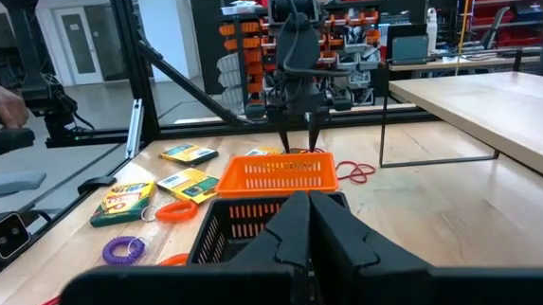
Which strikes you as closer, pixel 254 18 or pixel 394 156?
pixel 394 156

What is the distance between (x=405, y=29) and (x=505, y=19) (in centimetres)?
190.2

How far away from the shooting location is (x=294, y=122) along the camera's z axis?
776mm

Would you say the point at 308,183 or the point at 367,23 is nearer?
the point at 308,183

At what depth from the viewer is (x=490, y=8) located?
3.203 metres

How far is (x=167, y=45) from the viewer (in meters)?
3.841

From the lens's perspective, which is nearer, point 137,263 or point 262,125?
point 137,263

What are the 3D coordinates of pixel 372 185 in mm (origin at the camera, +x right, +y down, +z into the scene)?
(160, 52, 482)

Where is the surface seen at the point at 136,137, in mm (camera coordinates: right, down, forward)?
(-312, -34, 712)

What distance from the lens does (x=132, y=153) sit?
691 millimetres

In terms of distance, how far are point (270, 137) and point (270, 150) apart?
0.087 meters

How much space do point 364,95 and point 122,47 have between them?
2.079 meters

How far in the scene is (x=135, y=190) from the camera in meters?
0.499

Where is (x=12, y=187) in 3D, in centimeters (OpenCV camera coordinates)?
(-41.4, 5.5, 49.0)

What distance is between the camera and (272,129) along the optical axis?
0.775 metres

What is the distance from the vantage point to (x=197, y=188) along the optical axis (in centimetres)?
49.8

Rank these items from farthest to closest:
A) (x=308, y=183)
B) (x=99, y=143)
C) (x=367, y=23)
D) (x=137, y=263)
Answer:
(x=367, y=23)
(x=99, y=143)
(x=308, y=183)
(x=137, y=263)

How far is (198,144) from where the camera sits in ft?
2.420

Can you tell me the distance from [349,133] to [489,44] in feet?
9.573

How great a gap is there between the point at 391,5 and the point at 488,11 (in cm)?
104.1

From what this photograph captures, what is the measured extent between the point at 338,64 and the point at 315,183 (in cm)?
214.8

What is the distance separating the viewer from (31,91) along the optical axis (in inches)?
28.64

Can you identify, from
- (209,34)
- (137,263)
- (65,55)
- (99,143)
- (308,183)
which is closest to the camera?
(137,263)
